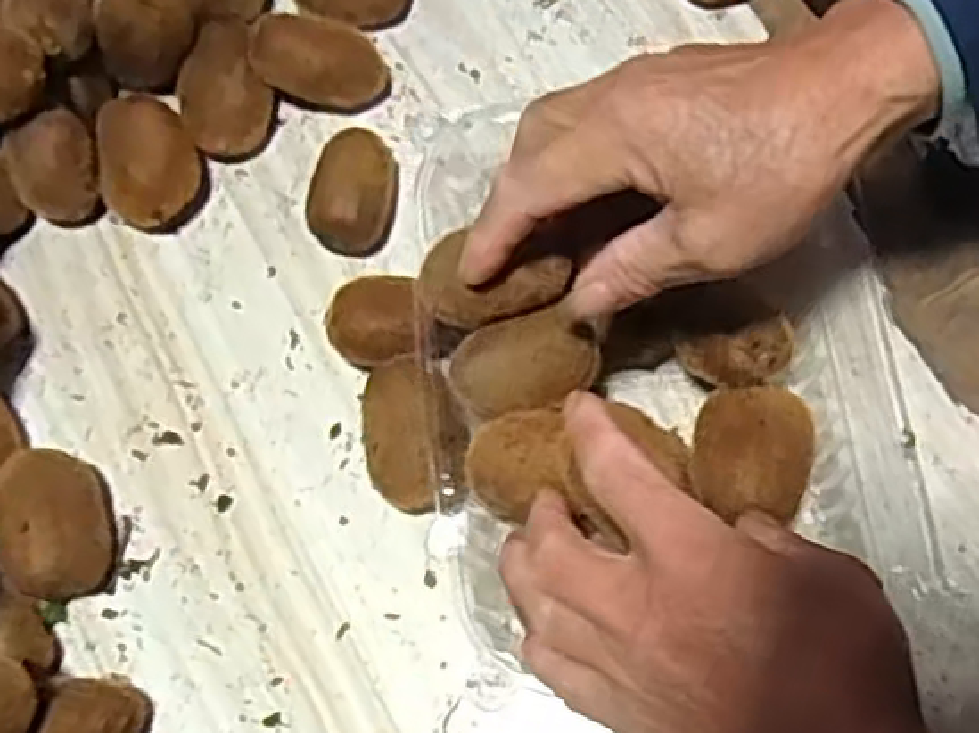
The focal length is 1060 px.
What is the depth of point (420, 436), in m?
0.439
